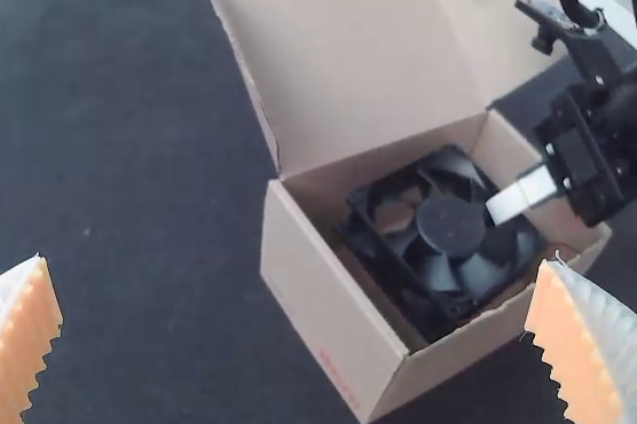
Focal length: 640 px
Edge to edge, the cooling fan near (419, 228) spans 0.095 m.
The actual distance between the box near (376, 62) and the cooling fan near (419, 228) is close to 0.109 m.
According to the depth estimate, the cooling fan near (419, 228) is 0.358 m from the camera.
